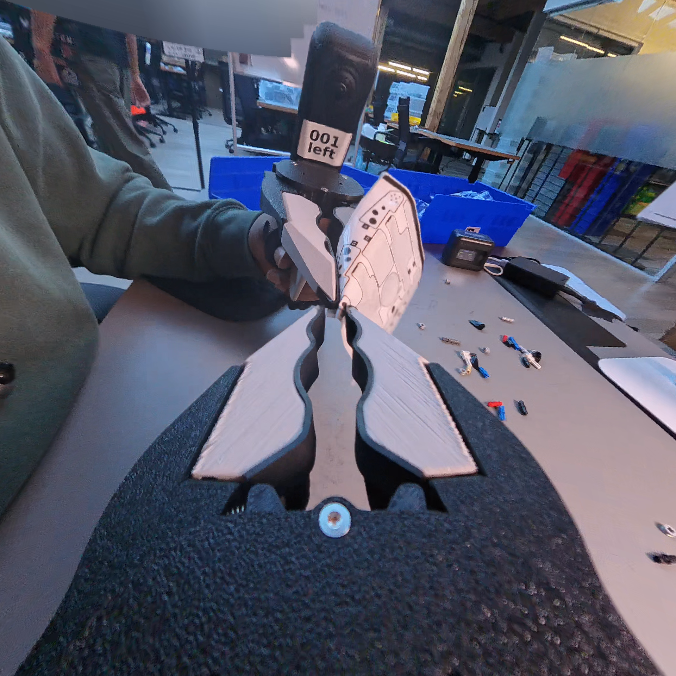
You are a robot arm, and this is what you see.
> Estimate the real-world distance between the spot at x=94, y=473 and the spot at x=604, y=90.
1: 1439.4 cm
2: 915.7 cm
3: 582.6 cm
3
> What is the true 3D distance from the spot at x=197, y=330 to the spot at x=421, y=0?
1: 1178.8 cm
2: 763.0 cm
2
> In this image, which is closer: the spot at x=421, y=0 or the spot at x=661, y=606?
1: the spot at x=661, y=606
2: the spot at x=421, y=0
1
